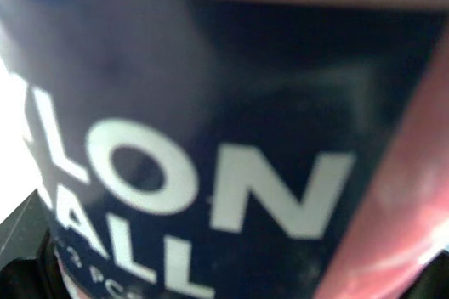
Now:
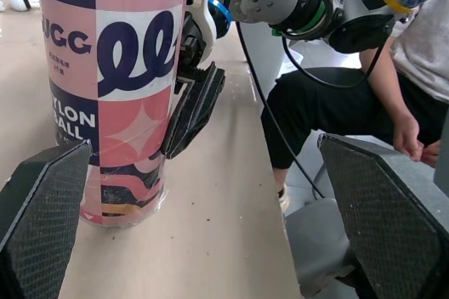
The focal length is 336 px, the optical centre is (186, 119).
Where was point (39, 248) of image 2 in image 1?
on the gripper
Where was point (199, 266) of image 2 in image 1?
out of view
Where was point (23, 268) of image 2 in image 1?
on the gripper
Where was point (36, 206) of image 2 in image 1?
on the gripper
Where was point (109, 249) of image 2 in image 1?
out of view
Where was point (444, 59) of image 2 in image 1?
out of view
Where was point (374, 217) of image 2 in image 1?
on the gripper
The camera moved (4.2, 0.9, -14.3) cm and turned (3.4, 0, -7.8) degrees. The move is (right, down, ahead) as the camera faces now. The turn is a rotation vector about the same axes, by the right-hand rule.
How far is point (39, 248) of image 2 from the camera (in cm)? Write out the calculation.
Same point in image 1: it moves with the camera, so can't triangulate
Estimated depth ≈ 6.8 cm
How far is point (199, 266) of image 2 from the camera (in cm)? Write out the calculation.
Same point in image 1: out of view, so can't triangulate
Estimated depth ≈ 18.9 cm
